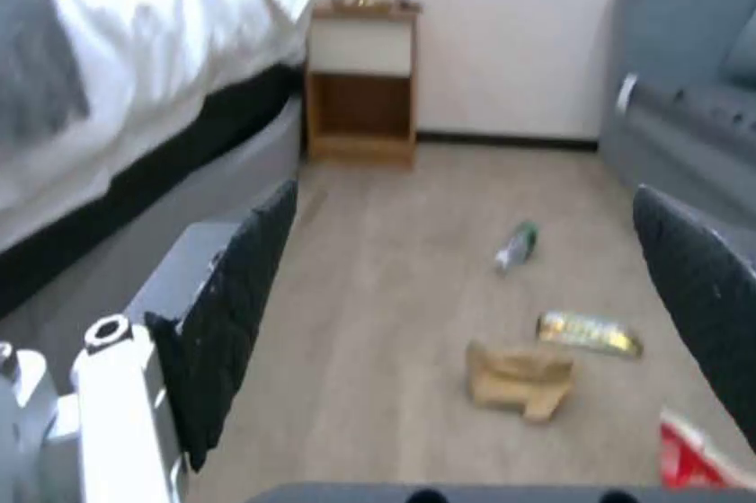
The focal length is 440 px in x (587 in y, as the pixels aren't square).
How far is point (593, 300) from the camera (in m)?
1.039
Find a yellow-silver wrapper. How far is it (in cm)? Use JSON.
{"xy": [589, 333], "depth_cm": 91.5}
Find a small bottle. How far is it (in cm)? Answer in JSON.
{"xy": [516, 244], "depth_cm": 114.6}
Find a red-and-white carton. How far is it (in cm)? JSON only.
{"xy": [698, 460], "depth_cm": 60.3}
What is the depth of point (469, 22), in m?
1.887
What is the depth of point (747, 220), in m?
0.969
